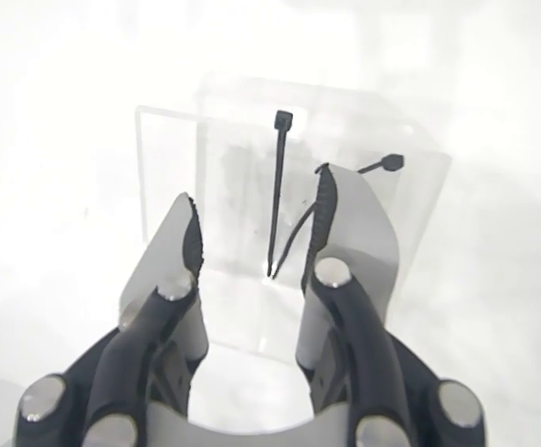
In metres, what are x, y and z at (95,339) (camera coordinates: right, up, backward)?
(-0.120, -0.078, -0.251)

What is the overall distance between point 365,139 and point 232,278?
0.320 ft

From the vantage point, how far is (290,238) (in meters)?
0.161

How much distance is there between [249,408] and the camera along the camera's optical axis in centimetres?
23.3

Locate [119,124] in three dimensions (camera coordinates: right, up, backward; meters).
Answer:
(-0.068, 0.045, -0.156)

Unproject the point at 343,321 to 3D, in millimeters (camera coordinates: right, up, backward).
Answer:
(16, -21, -77)

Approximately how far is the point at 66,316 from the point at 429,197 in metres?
0.240

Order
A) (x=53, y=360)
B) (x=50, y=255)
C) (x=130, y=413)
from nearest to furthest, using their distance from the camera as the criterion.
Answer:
(x=130, y=413) < (x=50, y=255) < (x=53, y=360)

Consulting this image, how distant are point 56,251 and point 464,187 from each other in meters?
0.220

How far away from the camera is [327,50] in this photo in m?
0.117

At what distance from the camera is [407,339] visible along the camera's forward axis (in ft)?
0.563

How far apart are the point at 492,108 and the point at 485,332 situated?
10.0 centimetres

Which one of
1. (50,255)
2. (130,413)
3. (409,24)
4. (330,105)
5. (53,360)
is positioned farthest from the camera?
(53,360)

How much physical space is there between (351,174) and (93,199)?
0.455ft

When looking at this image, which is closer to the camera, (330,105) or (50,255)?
(330,105)

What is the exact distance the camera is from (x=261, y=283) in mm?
179

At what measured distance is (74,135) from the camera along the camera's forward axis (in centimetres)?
16.6

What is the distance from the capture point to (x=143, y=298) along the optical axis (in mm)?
86

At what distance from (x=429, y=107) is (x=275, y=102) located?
0.056m

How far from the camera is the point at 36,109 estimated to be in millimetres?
164

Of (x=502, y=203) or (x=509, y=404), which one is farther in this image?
(x=509, y=404)

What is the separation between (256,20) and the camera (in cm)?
11.8

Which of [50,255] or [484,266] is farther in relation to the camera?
[50,255]
